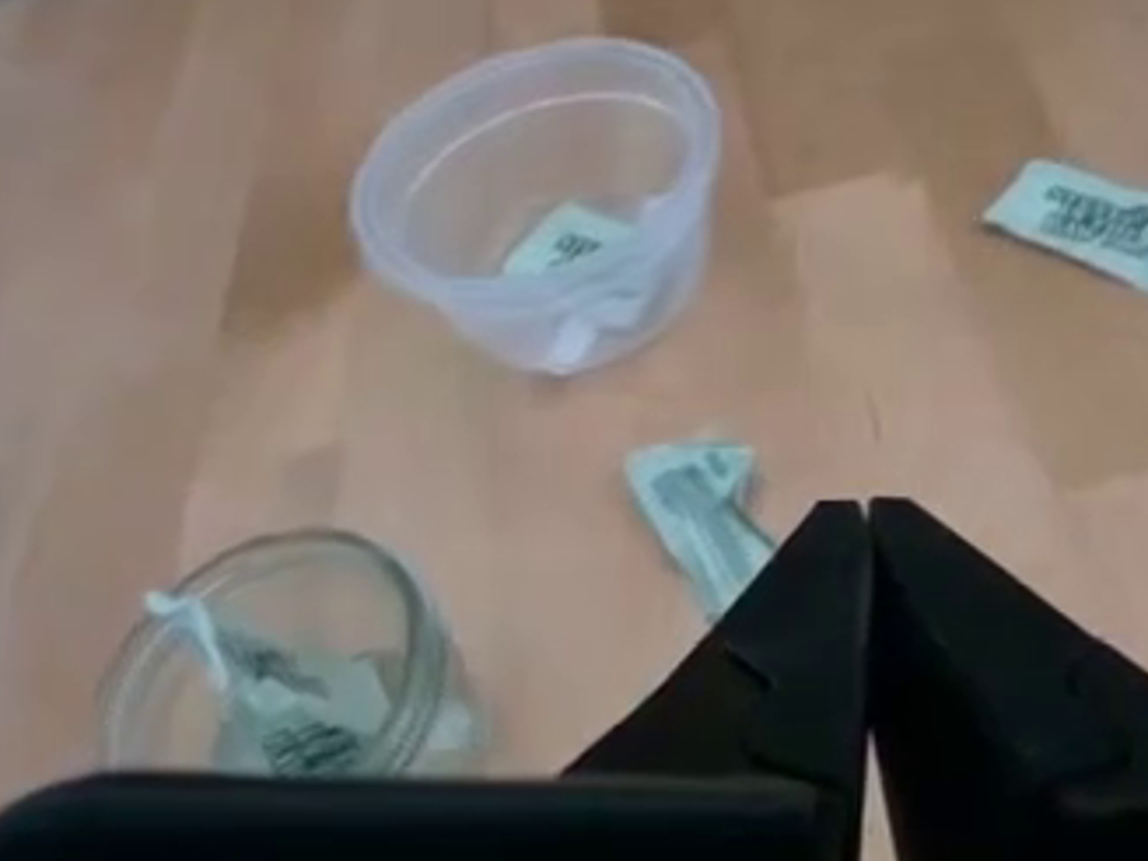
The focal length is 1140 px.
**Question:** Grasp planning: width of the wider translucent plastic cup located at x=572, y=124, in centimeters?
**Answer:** Approx. 10.0cm

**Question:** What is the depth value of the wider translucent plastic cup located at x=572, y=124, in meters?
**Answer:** Approx. 0.356m

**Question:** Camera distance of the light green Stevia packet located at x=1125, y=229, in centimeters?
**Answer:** Approx. 32.5cm

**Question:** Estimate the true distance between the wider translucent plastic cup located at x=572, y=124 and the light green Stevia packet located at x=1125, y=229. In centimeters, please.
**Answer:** Approx. 17.0cm

